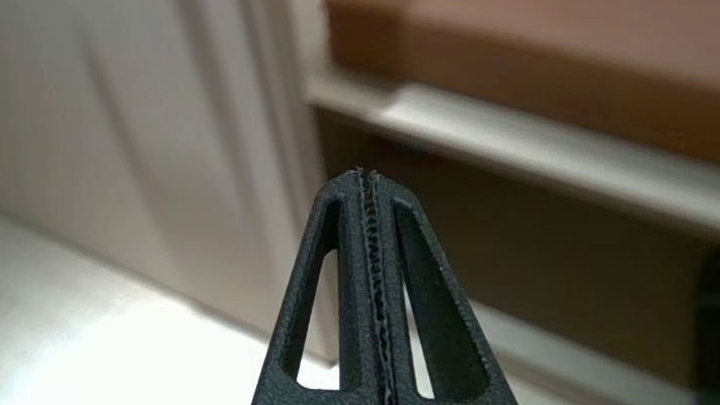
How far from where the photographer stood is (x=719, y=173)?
58.1 cm

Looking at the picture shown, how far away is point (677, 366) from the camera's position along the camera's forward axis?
852 mm

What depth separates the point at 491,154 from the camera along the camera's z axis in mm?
624

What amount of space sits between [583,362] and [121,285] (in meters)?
0.719

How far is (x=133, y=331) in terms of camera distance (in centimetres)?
100.4

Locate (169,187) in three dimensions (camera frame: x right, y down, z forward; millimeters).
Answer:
(-238, -18, 799)

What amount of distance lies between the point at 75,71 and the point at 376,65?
334 millimetres

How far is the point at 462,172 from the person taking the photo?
3.562 ft

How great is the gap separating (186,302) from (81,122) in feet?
1.217

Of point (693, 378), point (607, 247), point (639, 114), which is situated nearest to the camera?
point (639, 114)

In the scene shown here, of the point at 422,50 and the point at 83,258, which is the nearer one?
the point at 422,50

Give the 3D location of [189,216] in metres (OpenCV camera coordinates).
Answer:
(-0.220, 0.017, 0.826)

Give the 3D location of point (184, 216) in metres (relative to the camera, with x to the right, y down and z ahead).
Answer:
(-0.228, 0.018, 0.832)

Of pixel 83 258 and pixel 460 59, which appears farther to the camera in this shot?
pixel 83 258

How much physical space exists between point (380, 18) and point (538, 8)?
14.6 cm

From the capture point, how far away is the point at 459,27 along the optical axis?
2.022ft

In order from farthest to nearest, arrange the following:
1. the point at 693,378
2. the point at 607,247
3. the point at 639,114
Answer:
the point at 607,247, the point at 693,378, the point at 639,114

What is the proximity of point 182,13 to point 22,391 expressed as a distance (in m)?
0.689

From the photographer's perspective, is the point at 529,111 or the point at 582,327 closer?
the point at 529,111

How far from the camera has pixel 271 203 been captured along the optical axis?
70.7cm

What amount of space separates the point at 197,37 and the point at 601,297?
0.653m

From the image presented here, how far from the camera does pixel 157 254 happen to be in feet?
3.165

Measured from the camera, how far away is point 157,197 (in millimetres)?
833
